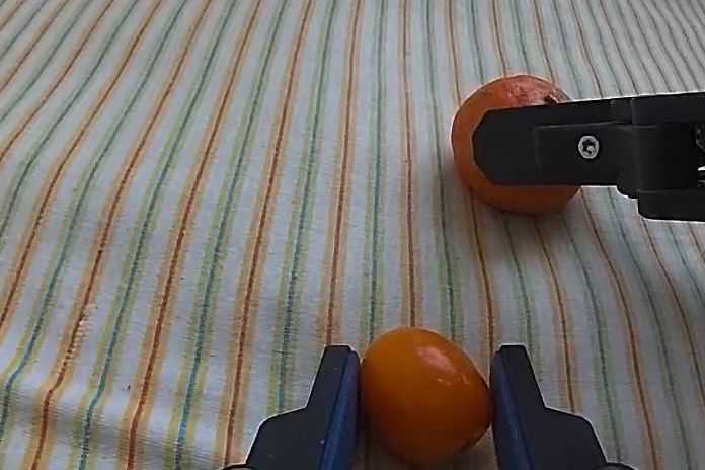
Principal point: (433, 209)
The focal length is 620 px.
Find the small smooth orange kumquat in the camera frame (x right, y down, z forward) and report its coordinates in centimeters.
(0.0, 3.7, 10.9)

